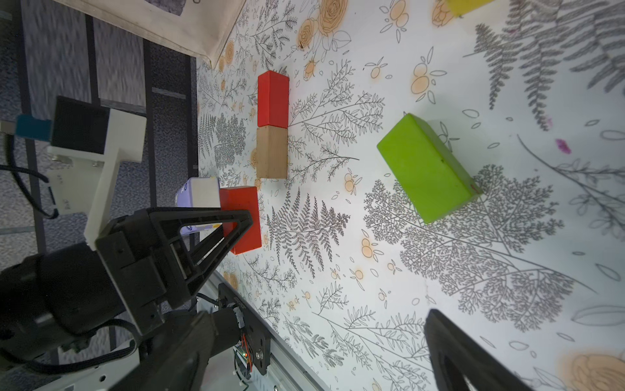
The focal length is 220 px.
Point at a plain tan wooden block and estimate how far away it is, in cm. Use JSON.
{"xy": [272, 136], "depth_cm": 26.7}
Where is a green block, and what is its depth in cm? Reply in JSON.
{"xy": [437, 183], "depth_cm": 13.0}
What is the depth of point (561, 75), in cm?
11.2
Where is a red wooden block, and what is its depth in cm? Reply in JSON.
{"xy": [272, 82], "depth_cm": 26.0}
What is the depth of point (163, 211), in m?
0.163
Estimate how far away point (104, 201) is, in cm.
14.7
